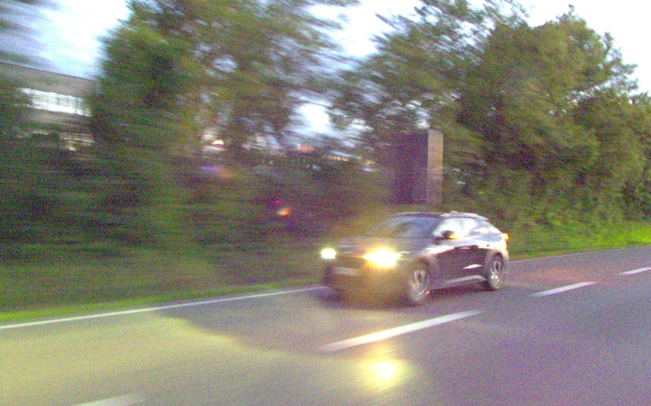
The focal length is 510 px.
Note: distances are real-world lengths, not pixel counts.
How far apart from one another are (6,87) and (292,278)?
28.2 feet

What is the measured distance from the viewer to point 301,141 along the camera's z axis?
66.7 ft

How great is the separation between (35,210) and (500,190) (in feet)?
72.7

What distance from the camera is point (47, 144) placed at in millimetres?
13198

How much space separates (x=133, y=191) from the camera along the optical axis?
43.2 ft

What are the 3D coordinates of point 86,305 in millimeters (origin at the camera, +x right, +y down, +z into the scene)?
(-4071, 1670, 8466)

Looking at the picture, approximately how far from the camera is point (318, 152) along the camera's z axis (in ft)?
61.1

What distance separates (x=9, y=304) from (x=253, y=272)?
580 cm

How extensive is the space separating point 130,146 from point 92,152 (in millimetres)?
1042

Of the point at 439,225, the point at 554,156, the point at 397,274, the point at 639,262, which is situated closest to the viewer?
the point at 397,274

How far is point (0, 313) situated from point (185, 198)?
5765mm

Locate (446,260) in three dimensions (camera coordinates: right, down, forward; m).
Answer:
(2.18, 1.01, 9.34)

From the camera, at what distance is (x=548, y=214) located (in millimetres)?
30507

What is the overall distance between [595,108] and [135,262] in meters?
33.7

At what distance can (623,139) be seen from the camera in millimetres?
35792

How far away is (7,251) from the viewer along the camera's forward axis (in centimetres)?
1053

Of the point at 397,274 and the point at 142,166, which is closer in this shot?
the point at 397,274

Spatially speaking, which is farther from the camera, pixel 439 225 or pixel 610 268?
pixel 610 268

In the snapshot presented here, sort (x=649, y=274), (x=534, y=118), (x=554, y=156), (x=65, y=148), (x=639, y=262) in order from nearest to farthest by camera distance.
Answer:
1. (x=65, y=148)
2. (x=649, y=274)
3. (x=639, y=262)
4. (x=534, y=118)
5. (x=554, y=156)

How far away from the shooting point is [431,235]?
941 centimetres

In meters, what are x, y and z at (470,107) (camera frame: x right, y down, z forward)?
(8.03, -5.16, 29.11)

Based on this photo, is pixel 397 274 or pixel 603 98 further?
pixel 603 98

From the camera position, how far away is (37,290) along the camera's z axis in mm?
9395
